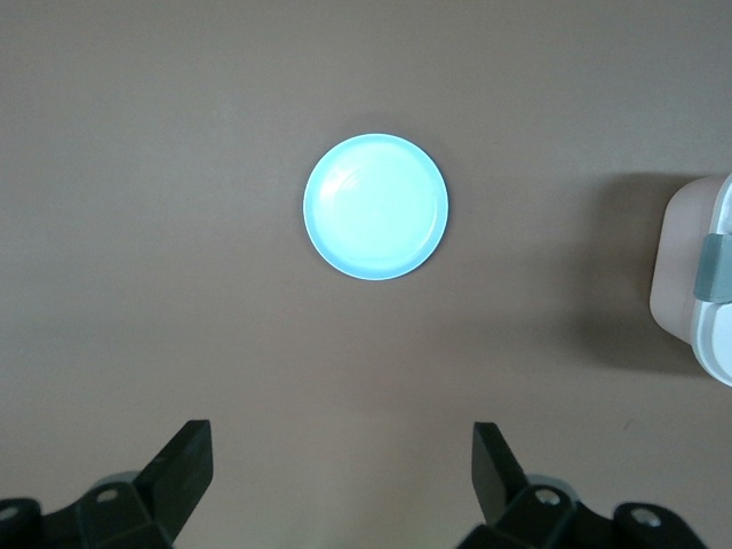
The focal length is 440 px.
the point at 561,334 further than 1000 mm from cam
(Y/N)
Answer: N
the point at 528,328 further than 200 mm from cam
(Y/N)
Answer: Y
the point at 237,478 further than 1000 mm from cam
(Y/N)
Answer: N
